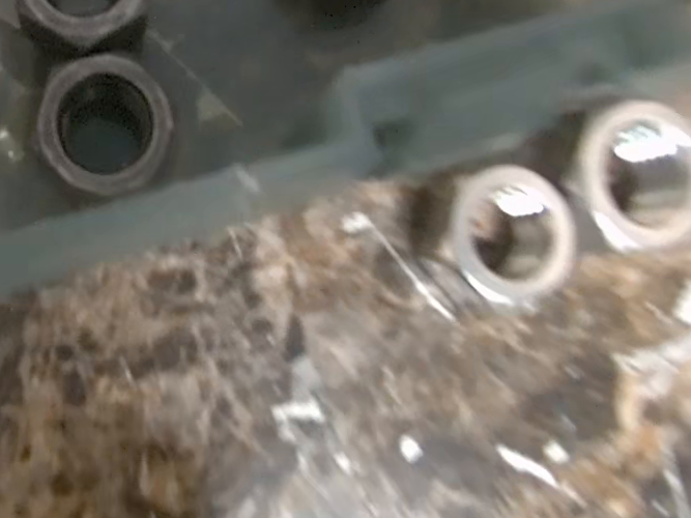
- How much distance lies between the spot at pixel (391, 232) and the spot at pixel (616, 260), point to point?
A: 0.042 m
B: 0.028 m
C: 0.064 m
- A
- closer one? the spot at pixel (605, 295) / the spot at pixel (279, 437)
A: the spot at pixel (605, 295)
B: the spot at pixel (279, 437)
- B
- Estimate the distance between the camera and the spot at pixel (474, 430).
A: 0.132 m
B: 0.072 m
- A
- Depth ordering question: the spot at pixel (21, 140) in front of the spot at pixel (616, 260) relative to the camera?
A: Yes
B: No
- A
- Give the depth of the spot at pixel (391, 232) relative to the camera.
A: 0.129 m
B: 0.211 m
C: 0.078 m
- A
